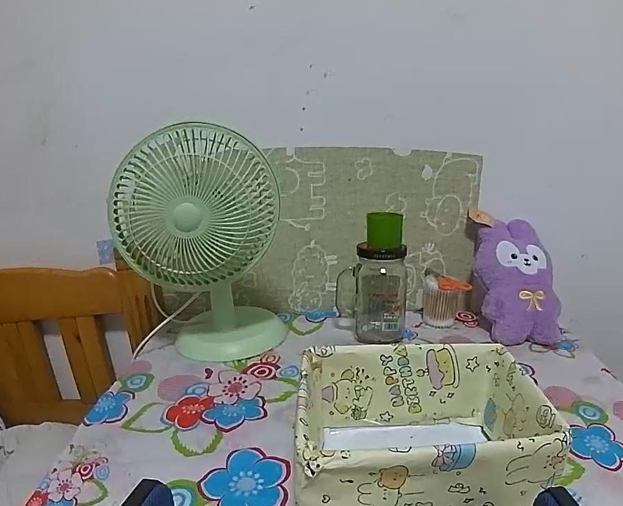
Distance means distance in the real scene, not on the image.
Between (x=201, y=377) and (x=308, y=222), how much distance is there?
31.4 centimetres

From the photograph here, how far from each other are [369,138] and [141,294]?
459 mm

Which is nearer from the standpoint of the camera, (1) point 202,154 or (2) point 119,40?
(1) point 202,154

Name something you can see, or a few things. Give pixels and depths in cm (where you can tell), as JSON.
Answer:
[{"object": "green fan", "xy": [199, 236], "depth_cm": 49.5}, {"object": "glass jar", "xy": [381, 299]}, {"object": "purple plush rabbit", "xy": [517, 285], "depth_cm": 60.0}, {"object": "yellow fabric box", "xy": [426, 432], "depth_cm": 38.1}]

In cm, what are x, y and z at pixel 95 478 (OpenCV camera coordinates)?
(-21.6, 20.1, 33.7)

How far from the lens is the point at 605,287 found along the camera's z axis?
2.359ft

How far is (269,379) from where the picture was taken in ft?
1.707

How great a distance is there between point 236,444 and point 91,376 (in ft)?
1.710

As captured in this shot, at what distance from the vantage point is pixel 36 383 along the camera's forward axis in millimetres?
771

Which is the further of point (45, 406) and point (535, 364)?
point (45, 406)

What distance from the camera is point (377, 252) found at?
58.5 centimetres

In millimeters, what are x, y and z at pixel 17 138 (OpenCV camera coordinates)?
(-570, -263, 687)

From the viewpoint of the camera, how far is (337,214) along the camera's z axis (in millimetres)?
718

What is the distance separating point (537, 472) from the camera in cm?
24.1

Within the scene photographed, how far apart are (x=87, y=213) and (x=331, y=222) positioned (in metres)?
0.443

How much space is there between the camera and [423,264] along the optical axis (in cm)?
73.0

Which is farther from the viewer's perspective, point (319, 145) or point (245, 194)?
point (319, 145)

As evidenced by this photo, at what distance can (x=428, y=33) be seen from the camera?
63.8 cm
